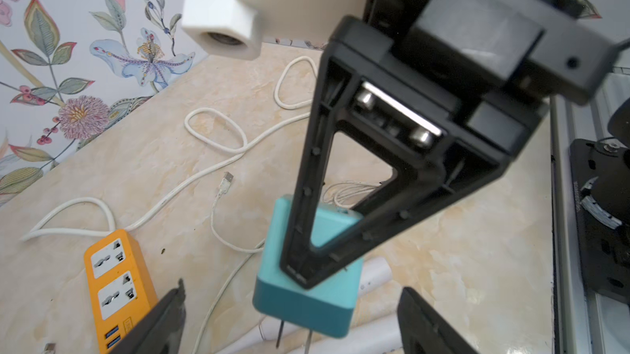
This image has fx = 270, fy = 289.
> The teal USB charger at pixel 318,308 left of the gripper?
No.
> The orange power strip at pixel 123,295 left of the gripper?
Yes.
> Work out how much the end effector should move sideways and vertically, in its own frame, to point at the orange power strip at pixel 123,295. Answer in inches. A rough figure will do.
Left: 7 in, down: 6 in.
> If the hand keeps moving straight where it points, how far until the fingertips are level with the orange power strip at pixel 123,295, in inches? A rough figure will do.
5 in.
